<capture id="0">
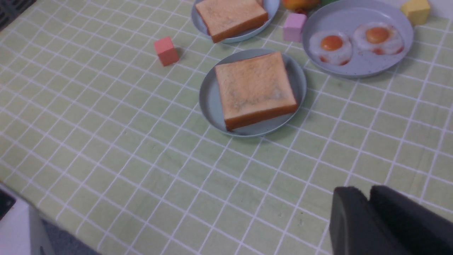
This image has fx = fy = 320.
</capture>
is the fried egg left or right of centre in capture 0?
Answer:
right
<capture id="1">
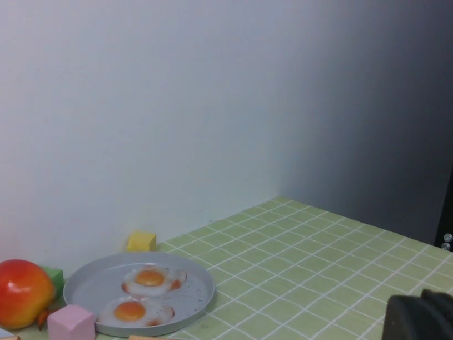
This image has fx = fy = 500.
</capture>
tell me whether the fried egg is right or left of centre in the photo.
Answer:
left
